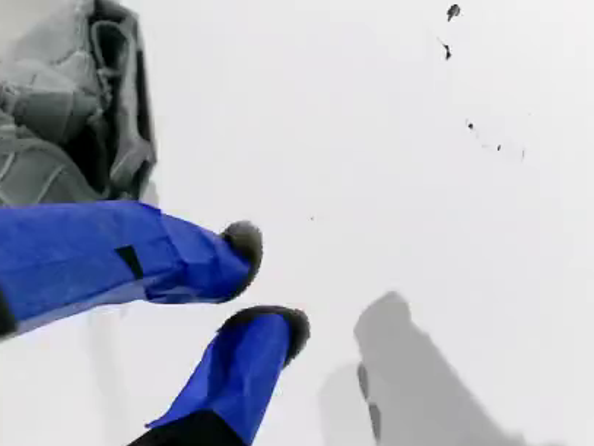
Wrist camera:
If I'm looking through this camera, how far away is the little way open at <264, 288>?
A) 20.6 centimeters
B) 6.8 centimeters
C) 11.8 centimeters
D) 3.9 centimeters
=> A)
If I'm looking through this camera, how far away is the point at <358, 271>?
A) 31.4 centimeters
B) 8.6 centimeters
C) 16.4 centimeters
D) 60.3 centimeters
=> C)
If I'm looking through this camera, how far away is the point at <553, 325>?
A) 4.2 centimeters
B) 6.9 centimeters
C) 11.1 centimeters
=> C)
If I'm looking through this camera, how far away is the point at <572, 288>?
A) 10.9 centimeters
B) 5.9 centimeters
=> A)
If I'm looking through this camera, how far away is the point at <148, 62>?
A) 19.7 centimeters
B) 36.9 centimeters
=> B)
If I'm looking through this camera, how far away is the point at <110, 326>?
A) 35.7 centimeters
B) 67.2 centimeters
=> A)
